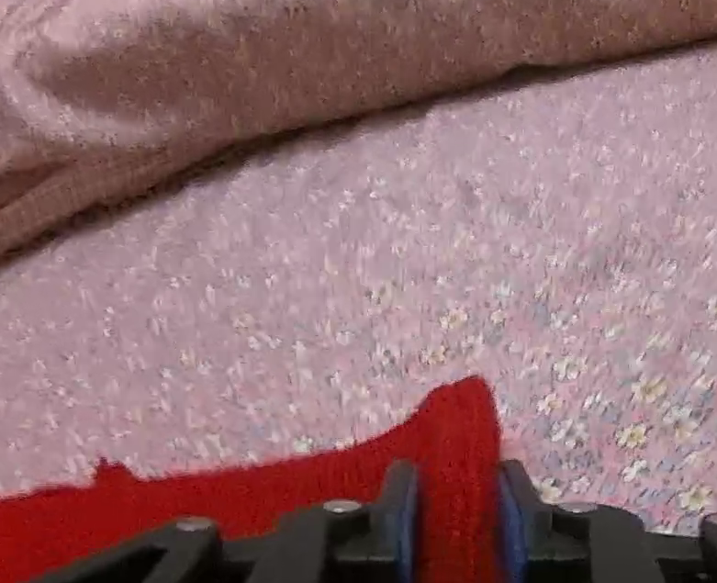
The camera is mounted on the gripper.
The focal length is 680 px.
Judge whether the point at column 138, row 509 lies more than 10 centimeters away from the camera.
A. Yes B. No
A
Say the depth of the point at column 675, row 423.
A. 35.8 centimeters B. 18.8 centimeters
B
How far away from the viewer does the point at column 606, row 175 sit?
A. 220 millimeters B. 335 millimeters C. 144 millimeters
B
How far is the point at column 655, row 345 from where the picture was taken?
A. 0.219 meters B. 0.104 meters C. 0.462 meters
A
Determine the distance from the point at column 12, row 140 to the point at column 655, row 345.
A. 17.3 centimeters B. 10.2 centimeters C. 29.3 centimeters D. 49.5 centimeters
D
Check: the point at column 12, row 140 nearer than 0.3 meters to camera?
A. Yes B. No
B
